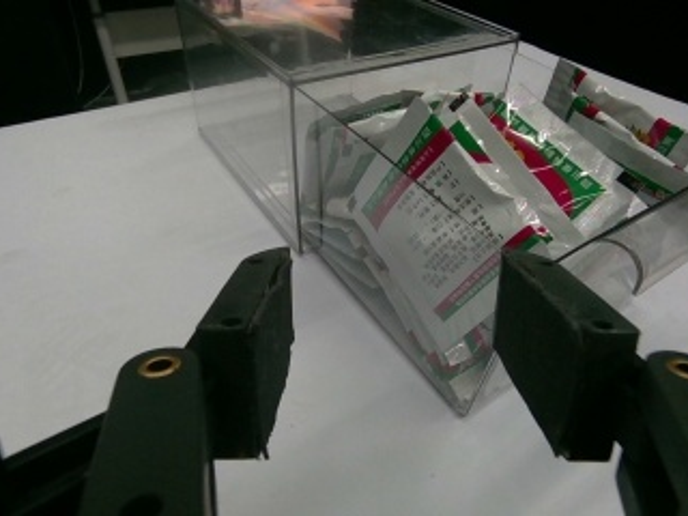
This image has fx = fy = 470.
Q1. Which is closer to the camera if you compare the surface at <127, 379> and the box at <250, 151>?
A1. surface at <127, 379>

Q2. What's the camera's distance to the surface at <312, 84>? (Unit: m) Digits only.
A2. 0.221

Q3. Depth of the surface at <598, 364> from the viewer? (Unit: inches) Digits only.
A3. 2.7

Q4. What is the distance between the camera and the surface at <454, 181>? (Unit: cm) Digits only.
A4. 17.9

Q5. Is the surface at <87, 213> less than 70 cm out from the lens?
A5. Yep

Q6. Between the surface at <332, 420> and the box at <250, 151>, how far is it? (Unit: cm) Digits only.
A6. 17.4

